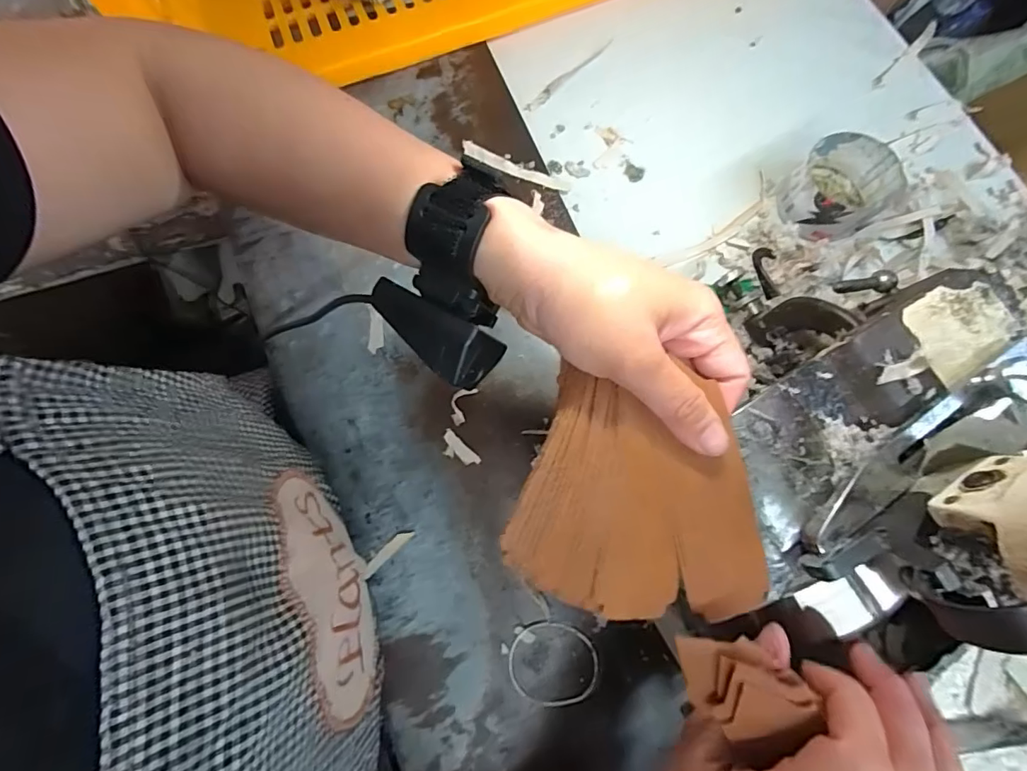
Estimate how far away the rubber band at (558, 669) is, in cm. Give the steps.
Edges: (506, 664), (599, 664)
Physical size ≈ 6.1 cm
Size in the image = 599 − 506 = 93 px
Focal length ≈ 500 px
Distance = focal length × physical size / size in the image = 500 × 6.1 / 93 = 32.8 cm
